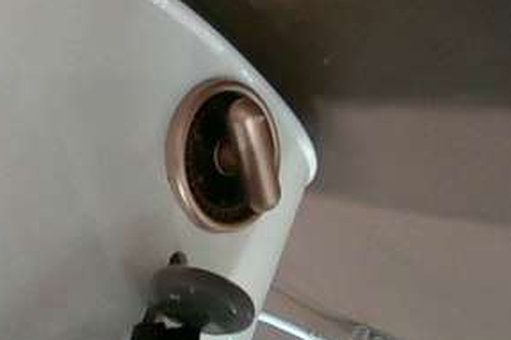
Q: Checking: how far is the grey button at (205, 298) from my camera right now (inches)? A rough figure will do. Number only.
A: 6
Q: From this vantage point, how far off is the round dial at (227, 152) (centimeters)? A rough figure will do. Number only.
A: 18
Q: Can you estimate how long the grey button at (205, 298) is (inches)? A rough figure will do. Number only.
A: 1
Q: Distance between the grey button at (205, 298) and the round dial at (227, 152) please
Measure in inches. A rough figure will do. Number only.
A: 2
